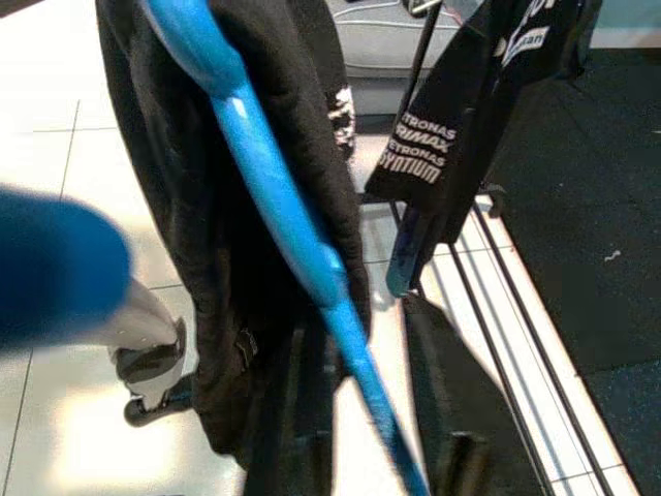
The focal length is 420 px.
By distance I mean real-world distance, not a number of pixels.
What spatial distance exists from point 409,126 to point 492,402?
50.6cm

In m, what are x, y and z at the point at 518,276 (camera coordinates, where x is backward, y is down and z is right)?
(-1.012, 0.083, 0.457)

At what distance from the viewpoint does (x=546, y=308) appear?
0.996 metres

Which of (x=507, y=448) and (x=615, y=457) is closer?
(x=507, y=448)

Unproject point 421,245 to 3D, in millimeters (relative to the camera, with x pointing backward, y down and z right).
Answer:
(-699, 5, 152)

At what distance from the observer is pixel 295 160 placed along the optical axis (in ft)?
0.258

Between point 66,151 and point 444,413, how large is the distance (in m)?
1.133

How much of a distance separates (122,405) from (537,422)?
779 millimetres

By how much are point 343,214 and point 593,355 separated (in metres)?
1.033

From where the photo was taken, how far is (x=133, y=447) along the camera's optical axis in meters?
0.677

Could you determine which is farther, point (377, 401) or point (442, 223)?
point (442, 223)

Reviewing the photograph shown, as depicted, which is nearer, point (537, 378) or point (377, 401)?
point (377, 401)

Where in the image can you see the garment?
[207, 154]

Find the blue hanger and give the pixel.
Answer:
[270, 196]

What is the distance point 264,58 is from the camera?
69mm

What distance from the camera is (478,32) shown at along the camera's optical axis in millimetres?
448

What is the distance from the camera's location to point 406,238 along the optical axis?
28.68 inches

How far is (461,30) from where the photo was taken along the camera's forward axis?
45.5cm

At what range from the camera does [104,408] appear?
2.317ft
